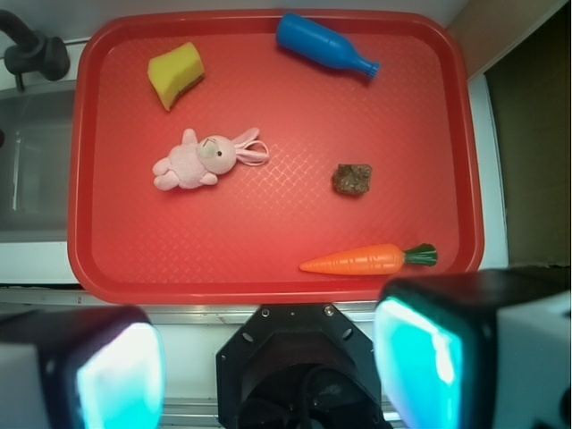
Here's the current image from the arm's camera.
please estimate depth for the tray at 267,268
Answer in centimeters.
About 28.6 centimeters.
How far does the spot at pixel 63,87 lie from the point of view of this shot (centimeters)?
The depth is 29.7 centimeters.
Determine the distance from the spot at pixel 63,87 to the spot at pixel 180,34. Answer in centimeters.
Best guess: 13.9 centimeters.
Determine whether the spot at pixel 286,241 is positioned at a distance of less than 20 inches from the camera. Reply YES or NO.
YES
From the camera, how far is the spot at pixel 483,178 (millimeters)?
The camera is 306 millimeters from the spot at pixel 483,178.
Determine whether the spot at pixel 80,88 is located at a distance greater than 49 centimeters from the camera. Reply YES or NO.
NO
